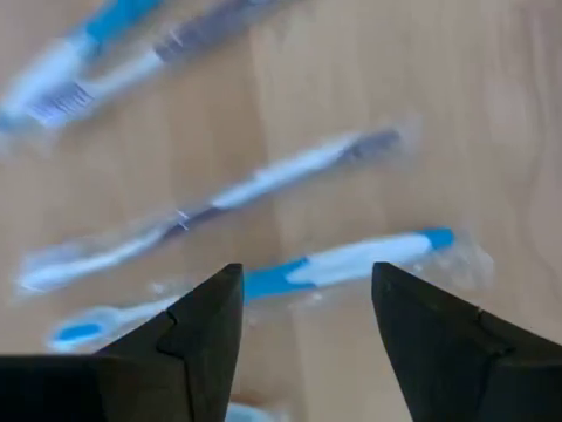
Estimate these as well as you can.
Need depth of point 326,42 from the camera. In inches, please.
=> Roughly 6.5 in
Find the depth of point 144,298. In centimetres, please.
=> Roughly 17.6 cm
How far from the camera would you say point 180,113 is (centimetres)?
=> Roughly 17.5 cm
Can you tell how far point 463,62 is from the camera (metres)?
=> Roughly 0.158 m
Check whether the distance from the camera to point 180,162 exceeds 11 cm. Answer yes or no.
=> Yes
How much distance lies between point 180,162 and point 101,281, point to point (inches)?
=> Roughly 2.8 in
